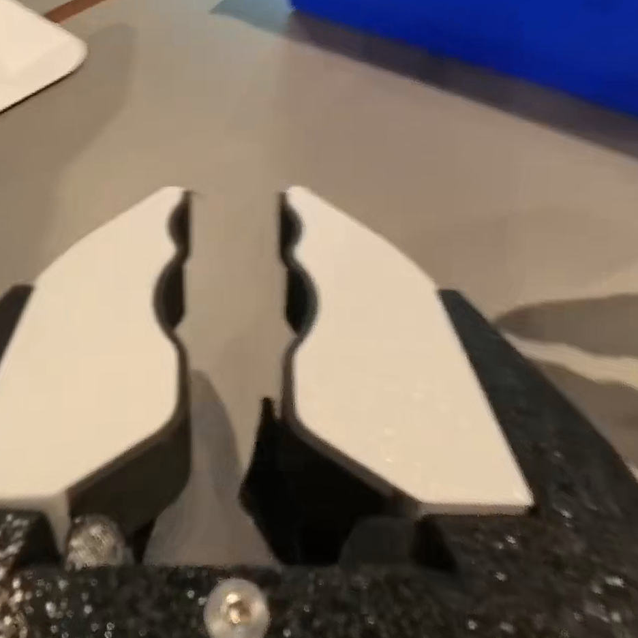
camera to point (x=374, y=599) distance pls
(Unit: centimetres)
5.7 centimeters

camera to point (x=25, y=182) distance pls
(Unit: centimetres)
26.3 centimeters

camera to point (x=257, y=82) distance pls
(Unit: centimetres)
31.4 centimeters

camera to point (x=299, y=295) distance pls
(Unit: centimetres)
10.0 centimeters

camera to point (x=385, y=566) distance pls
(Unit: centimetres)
6.3 centimeters

